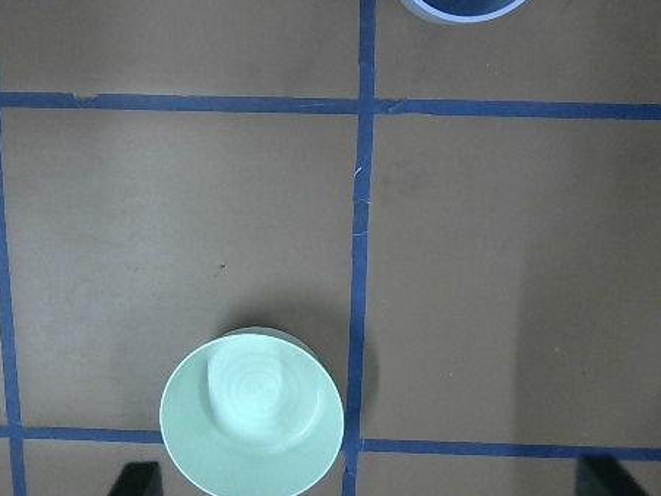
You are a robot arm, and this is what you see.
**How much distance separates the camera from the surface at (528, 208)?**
~45.0 cm.

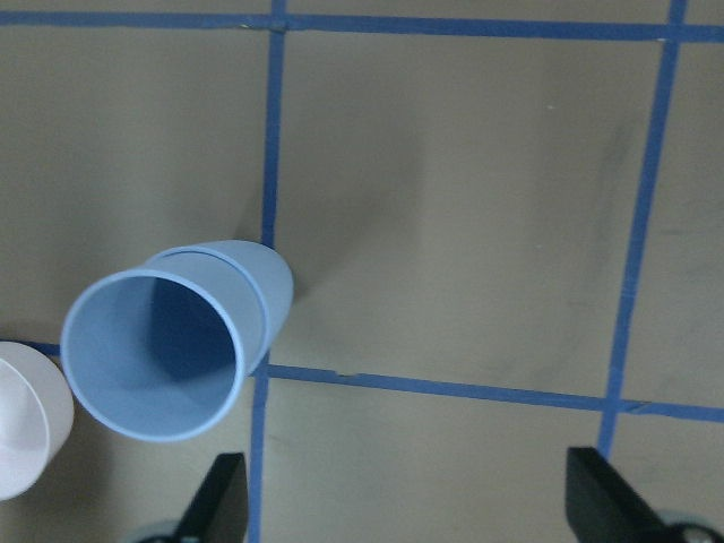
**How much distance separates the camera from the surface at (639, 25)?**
~31.2 cm.

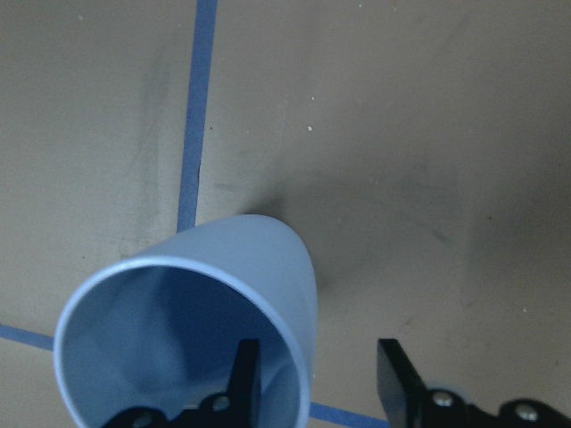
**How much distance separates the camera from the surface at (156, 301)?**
~17.5 cm.

